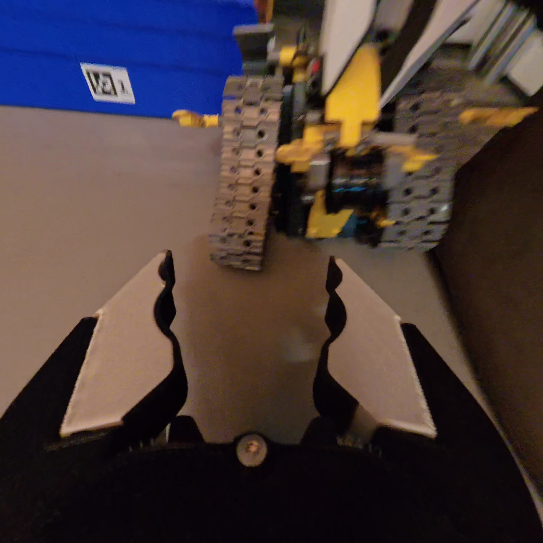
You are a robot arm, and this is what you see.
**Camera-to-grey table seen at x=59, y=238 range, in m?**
0.201 meters.

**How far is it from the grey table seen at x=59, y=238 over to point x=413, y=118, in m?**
0.264 meters.

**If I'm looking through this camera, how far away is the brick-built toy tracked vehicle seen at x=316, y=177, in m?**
0.125 meters.

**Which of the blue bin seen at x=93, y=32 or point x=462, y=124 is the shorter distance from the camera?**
Point x=462, y=124.

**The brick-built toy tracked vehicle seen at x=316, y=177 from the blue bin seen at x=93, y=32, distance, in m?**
0.247 meters.

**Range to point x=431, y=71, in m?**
0.175 meters.

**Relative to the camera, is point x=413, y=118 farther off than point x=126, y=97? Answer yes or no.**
No.

